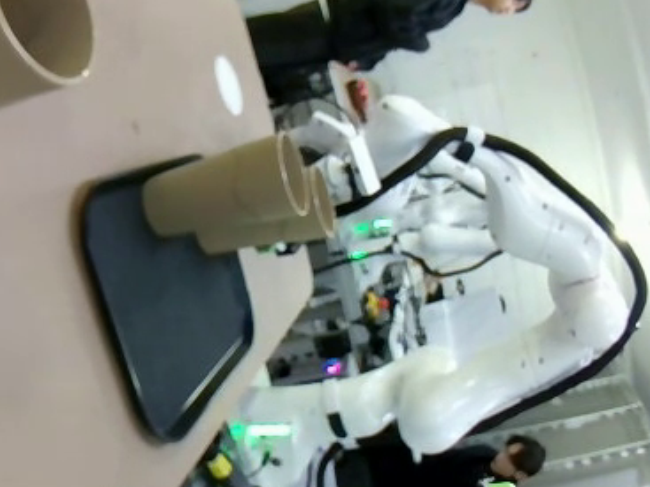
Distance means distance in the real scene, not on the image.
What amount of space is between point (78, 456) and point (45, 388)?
6.4 cm

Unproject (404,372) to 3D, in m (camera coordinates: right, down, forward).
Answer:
(0.141, 0.223, 1.102)

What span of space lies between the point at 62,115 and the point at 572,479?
16.191 feet

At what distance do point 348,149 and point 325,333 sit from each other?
213.1cm

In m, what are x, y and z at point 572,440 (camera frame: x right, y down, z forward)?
(2.078, 1.578, 4.894)

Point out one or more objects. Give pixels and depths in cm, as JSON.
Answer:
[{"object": "black tray", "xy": [176, 328], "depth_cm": 66.8}]

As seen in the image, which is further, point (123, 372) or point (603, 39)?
point (603, 39)

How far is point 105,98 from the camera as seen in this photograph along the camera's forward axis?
2.029 feet

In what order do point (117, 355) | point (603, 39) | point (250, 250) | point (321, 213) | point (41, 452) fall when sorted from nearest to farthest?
point (41, 452)
point (117, 355)
point (321, 213)
point (250, 250)
point (603, 39)

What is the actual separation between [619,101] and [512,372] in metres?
4.15

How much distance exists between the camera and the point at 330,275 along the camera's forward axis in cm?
272.5

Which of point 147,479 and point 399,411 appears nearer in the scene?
point 147,479

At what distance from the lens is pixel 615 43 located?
4217 mm

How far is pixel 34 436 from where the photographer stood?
1.360ft

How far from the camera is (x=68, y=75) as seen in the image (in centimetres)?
28.5

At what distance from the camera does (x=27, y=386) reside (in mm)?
421

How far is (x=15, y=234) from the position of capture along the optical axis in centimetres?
44.5

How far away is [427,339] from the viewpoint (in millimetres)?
2866
